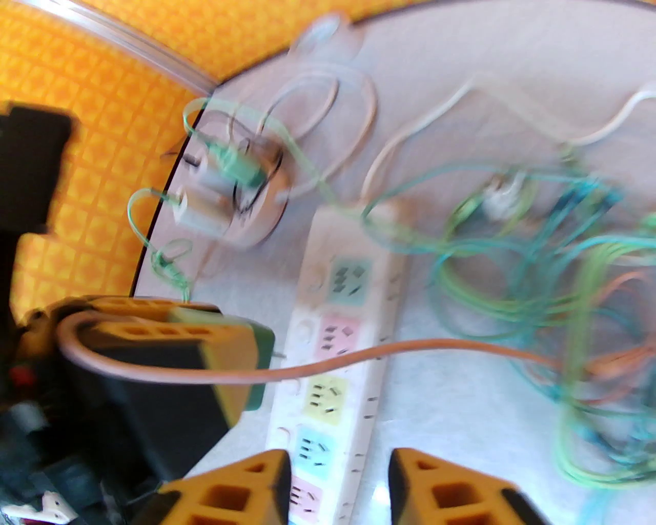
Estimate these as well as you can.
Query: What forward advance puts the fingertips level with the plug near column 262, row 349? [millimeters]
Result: 60 mm.
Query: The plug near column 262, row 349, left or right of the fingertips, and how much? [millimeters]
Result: 32 mm left.
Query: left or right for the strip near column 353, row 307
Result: Right.
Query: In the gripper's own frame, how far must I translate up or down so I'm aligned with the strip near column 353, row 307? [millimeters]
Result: 45 mm down.
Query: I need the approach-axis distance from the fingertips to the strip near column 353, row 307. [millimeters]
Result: 150 mm.
